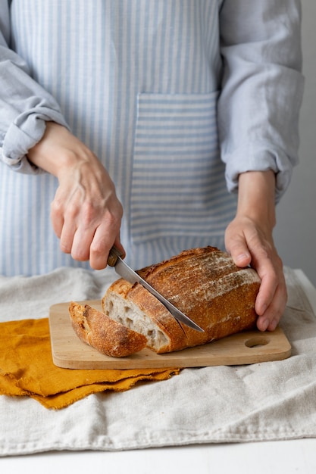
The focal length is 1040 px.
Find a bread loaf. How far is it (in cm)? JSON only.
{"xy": [191, 295], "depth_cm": 146.2}
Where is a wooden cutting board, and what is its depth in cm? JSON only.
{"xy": [149, 359], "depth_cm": 141.8}
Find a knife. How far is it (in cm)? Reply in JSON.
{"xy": [139, 279], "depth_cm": 147.6}
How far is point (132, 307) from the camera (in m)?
1.483
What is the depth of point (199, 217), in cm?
183.7
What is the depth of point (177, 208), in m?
1.814
